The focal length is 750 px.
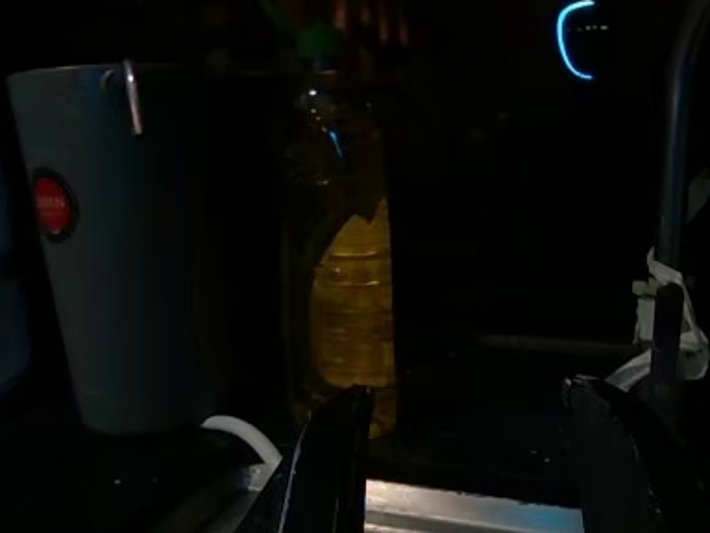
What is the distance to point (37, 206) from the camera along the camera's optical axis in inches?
19.80

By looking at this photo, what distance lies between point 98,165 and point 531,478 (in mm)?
329

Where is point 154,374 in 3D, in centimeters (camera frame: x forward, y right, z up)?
(51.6, -13.5, -7.2)

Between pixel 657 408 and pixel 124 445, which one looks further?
pixel 124 445

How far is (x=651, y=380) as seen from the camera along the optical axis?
39.0 cm

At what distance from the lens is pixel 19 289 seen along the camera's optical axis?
0.64 m

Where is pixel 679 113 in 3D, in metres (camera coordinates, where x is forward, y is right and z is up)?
(0.394, 0.175, 0.083)

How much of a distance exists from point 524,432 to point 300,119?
0.821 feet

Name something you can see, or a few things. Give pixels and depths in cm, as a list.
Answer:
- tap (677, 139): 39.7 cm

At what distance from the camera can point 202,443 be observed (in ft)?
1.69

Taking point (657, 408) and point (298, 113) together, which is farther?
point (298, 113)

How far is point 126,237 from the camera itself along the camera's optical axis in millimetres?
491

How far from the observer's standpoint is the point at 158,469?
1.584 ft

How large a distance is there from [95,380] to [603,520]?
0.48 m

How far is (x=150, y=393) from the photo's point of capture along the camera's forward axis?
518 mm

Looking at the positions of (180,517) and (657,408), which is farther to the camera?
(180,517)

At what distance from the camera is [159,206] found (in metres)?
0.49

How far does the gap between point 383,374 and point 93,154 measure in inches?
9.08
